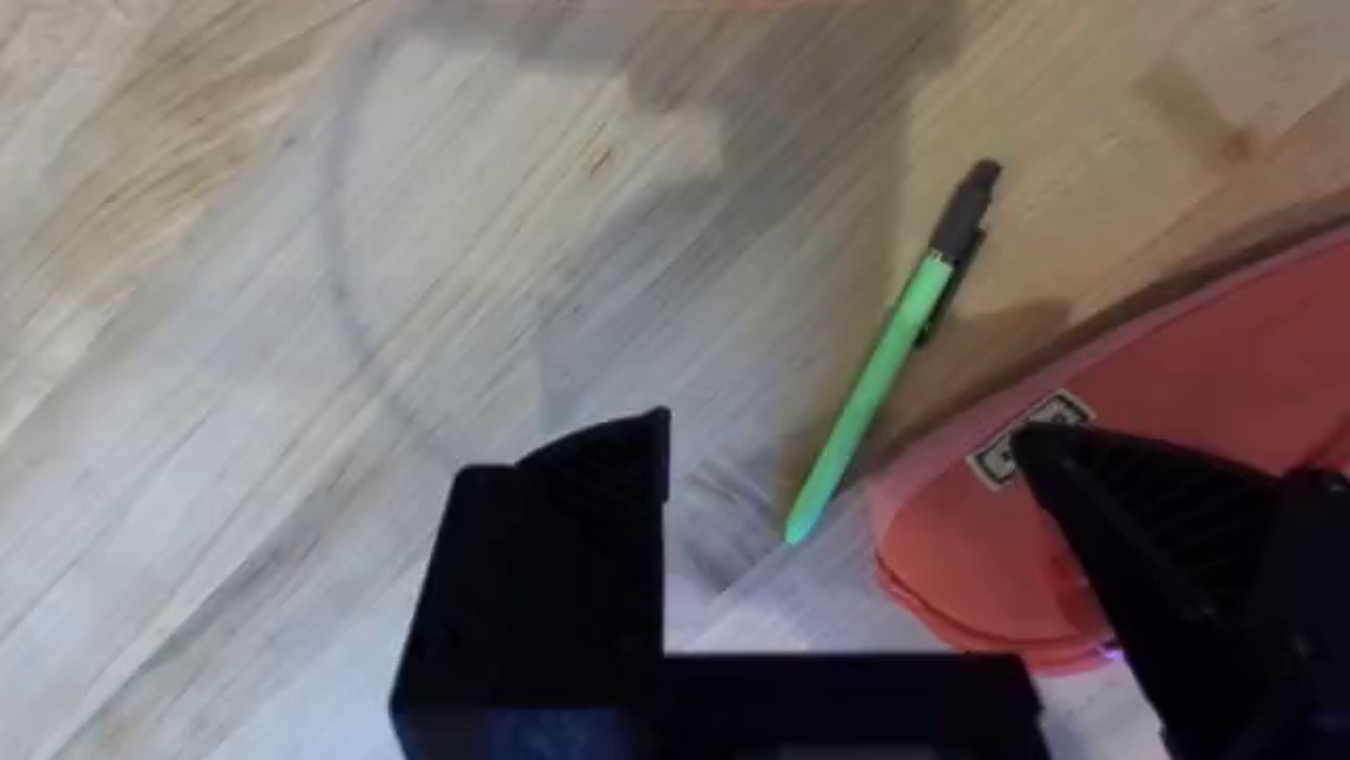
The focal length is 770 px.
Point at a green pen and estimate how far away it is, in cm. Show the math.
Location: (876, 381)
Edge pixels: (791, 542), (995, 164)
Apparent span = sqrt((995 - 791)**2 + (542 - 164)**2) = 430 px
True span ~ 14.7 cm
Distance = focal length * true span / apparent span = 770 * 14.7 / 430 = 26.3 cm
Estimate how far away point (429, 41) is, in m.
0.243
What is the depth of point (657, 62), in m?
0.244
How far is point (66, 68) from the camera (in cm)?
24.8
